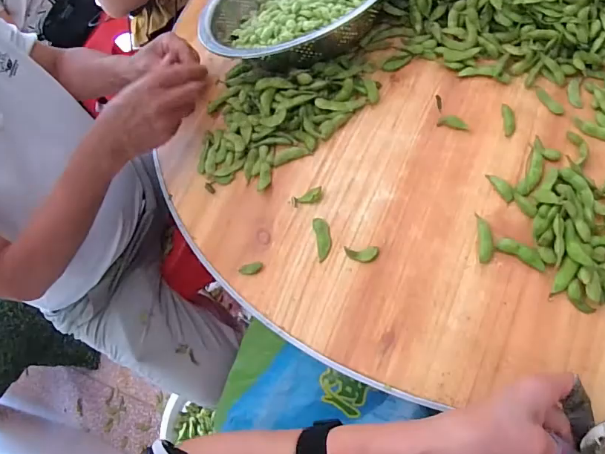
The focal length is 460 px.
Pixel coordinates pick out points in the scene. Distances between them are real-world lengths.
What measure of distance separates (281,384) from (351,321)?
0.524 ft

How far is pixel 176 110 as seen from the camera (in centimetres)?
48.1

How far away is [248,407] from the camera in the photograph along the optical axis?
0.496m

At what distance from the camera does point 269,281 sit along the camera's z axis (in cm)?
43.0

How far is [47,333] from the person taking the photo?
4.198ft

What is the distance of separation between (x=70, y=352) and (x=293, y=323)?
124.7cm

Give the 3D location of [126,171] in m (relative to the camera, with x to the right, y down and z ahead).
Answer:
(-0.306, -0.102, 0.743)

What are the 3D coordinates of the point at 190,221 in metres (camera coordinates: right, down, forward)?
(-0.125, -0.009, 0.499)

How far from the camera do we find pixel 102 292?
721 millimetres

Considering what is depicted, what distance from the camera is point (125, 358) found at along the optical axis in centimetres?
69.3

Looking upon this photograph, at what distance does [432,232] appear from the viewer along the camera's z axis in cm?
39.2

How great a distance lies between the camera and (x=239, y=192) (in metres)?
0.485

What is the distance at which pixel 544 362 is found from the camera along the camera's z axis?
12.34 inches

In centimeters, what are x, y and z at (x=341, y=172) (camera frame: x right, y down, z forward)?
(3.7, -5.4, 45.1)

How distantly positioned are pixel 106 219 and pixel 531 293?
62.8 centimetres
